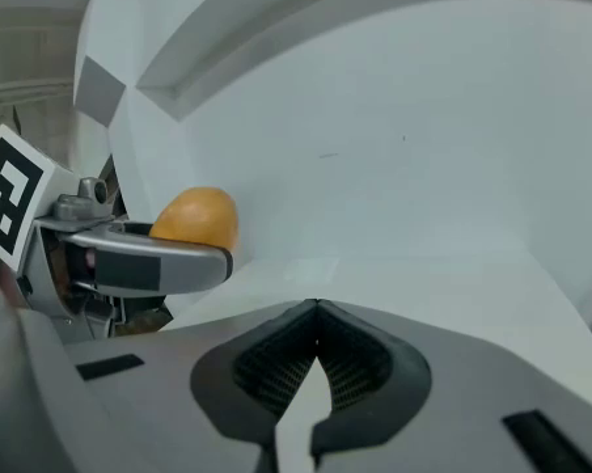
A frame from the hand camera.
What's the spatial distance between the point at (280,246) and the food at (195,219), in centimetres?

50.1 cm

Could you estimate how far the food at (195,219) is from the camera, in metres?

0.122 m

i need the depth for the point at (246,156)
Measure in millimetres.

546 mm

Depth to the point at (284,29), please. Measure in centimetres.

32.9 cm

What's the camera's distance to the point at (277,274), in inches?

22.3 in

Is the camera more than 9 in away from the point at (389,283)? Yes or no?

yes

